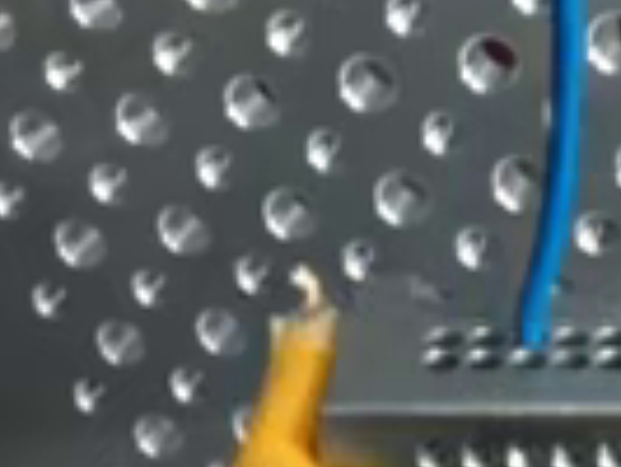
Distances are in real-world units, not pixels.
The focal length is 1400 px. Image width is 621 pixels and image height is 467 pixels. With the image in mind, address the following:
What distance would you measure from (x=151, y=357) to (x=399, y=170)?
0.206 ft

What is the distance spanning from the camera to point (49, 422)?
0.896ft

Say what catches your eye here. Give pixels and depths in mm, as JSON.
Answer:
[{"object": "grey metal connector", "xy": [576, 436], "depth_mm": 114}]

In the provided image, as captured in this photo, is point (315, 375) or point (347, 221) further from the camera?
point (347, 221)

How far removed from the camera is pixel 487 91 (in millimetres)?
210

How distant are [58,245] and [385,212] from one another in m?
0.060

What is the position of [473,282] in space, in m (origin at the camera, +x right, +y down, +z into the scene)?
(0.026, 0.008, 0.227)

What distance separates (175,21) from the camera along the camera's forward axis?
8.81 inches

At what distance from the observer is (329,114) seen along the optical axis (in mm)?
222

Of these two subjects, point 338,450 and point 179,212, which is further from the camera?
point 179,212

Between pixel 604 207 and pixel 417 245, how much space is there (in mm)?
32

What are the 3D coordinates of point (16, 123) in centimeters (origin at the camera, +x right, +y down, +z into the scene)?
(-4.8, -1.8, 24.4)

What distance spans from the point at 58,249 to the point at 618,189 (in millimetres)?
100

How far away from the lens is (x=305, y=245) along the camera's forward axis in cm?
23.5

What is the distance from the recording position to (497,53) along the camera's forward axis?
0.693 ft

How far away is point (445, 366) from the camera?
0.402 ft

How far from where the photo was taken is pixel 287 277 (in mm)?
239

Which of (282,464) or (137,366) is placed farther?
(137,366)
